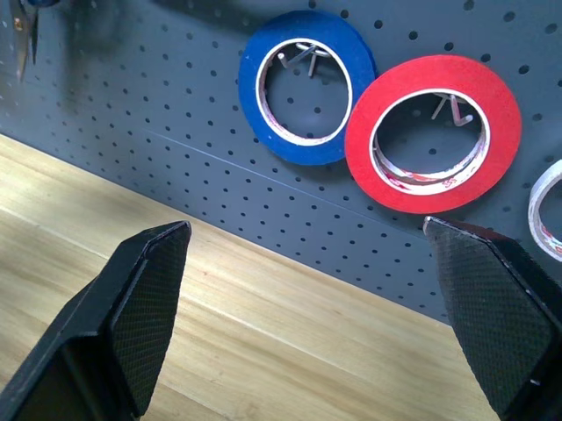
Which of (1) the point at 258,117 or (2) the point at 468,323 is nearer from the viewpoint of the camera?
(2) the point at 468,323

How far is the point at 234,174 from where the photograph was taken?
14.99 inches

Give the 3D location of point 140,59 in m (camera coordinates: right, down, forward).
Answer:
(-0.127, -0.143, 0.326)

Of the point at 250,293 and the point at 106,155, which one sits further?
the point at 106,155

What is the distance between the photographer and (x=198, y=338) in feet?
1.03

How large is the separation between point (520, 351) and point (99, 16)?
385mm

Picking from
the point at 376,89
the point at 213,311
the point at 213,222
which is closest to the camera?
the point at 376,89

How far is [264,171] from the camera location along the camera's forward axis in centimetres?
36.3

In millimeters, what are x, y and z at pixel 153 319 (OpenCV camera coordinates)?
(-26, 23, 73)

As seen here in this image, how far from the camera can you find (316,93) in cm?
27.2

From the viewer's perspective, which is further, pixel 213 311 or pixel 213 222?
pixel 213 222

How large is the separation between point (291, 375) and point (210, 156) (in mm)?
233

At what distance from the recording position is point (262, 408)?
279 millimetres

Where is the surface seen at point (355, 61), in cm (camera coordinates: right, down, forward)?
(5.4, -10.1, 23.3)

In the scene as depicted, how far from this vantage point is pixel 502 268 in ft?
0.23

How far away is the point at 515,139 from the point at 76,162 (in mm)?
492

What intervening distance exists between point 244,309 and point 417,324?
182 mm

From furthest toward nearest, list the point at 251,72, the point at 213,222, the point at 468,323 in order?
the point at 213,222, the point at 251,72, the point at 468,323

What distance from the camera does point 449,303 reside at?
90 millimetres

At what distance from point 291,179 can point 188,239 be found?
261 millimetres

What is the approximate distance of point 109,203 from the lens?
1.321ft

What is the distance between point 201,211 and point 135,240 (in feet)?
1.16

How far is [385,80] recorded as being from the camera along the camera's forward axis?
8.81 inches
